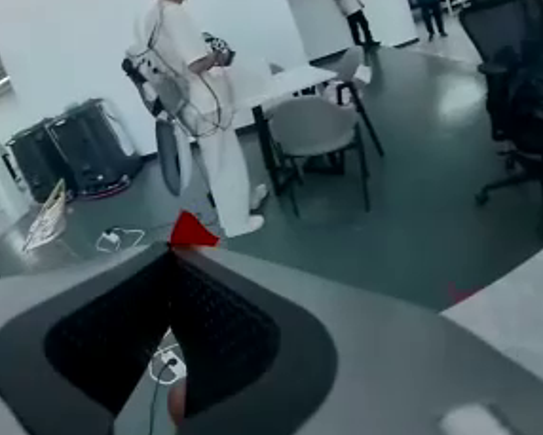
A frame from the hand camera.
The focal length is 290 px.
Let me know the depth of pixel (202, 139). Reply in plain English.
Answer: Somewhere near 1.47m.
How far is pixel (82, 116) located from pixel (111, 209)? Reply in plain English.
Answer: Roughly 1.03m in a straight line.
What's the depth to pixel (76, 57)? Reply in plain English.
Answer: Depth: 2.46m.
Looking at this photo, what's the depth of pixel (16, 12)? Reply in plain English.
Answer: Looks like 1.98m.
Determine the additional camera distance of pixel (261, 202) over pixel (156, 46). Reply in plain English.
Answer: Pixel (261, 202) is 0.93m farther back.
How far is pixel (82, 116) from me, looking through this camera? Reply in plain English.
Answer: Around 2.38m.
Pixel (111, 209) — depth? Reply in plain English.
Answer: About 2.55m.
